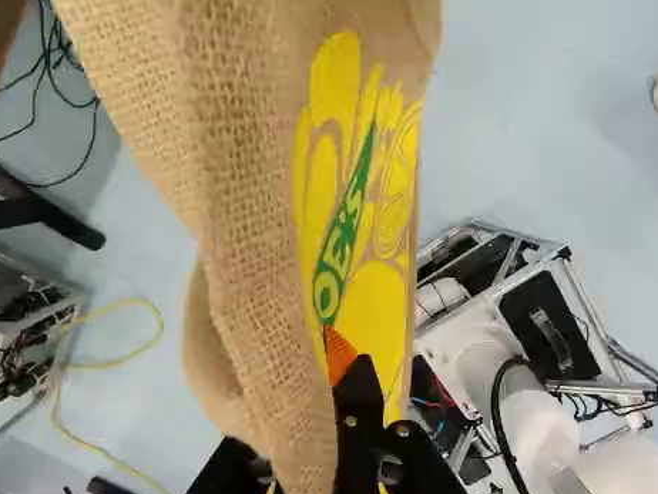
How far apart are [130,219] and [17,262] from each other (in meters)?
0.461

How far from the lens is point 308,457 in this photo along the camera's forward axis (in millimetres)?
89

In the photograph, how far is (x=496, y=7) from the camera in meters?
1.109

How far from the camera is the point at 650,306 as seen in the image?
128.7cm

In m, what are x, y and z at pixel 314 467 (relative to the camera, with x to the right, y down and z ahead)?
(-0.004, 0.062, 0.089)

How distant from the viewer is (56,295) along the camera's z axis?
45.81 inches

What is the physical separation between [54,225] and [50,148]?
258 mm

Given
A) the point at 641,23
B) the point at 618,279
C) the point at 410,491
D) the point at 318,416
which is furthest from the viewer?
the point at 618,279

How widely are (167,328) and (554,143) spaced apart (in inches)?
60.64

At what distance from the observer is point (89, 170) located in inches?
46.95

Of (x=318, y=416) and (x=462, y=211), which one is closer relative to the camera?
(x=318, y=416)

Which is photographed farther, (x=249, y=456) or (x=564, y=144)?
(x=564, y=144)

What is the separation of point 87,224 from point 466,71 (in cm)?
137.7

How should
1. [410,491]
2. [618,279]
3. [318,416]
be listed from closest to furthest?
1. [318,416]
2. [410,491]
3. [618,279]

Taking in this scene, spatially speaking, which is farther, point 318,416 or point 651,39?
point 651,39

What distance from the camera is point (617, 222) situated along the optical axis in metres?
1.226

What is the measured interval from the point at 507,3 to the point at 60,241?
1677 mm

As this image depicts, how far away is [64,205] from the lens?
121.4 centimetres

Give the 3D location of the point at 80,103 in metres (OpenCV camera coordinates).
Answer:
(-0.808, -0.463, 1.153)

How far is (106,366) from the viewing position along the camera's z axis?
135.3 centimetres

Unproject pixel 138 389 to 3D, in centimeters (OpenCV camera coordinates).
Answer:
(-80.5, 60.5, 137.8)

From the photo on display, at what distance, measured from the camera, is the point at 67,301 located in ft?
3.780

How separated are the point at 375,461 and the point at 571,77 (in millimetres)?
1416
